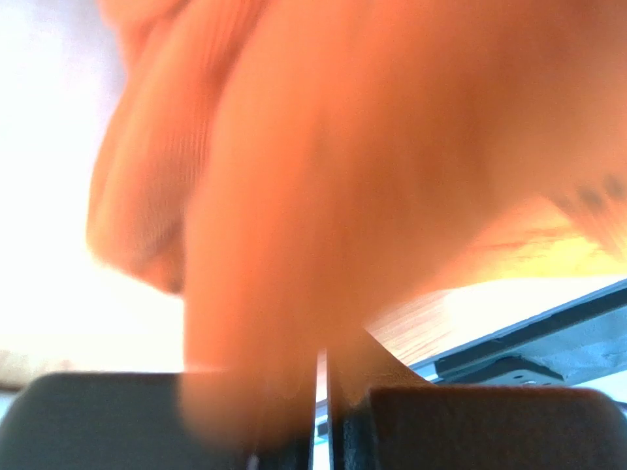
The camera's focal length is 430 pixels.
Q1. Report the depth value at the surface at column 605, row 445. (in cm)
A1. 2.9 centimeters.

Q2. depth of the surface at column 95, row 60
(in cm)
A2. 8.8 centimeters.

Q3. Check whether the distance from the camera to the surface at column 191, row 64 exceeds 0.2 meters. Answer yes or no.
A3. No.

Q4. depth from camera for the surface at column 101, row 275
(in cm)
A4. 15.3 centimeters.

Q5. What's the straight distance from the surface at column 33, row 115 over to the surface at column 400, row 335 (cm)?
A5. 18.5 centimeters.

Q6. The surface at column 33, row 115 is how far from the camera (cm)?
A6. 9.7 centimeters.

